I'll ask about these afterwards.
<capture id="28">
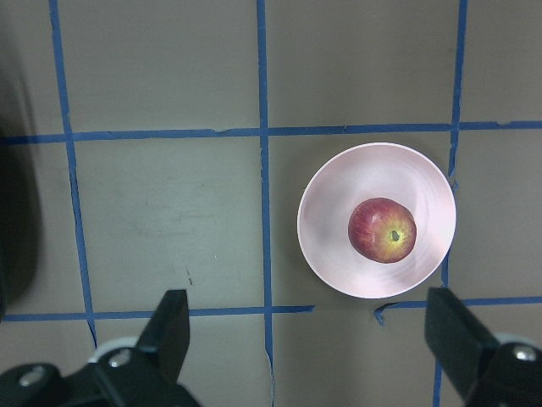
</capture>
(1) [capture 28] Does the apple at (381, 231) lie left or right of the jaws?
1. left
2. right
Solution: 2
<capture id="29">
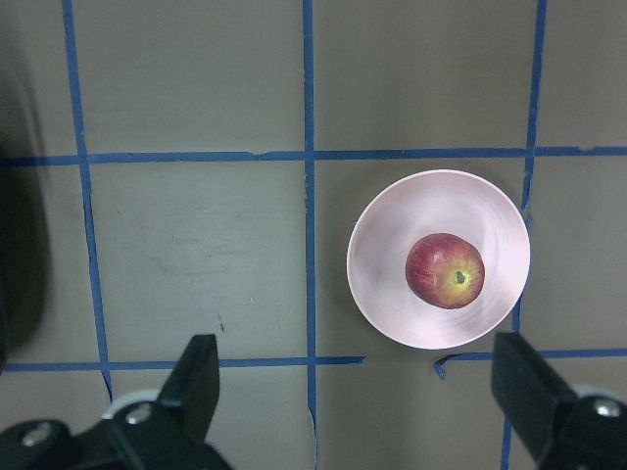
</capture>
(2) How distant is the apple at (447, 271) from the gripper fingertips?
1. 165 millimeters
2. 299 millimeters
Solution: 2
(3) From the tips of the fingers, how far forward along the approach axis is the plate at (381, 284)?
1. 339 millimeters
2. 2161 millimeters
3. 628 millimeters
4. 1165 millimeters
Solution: 1
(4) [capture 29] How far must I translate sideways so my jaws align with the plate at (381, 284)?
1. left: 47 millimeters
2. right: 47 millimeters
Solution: 2
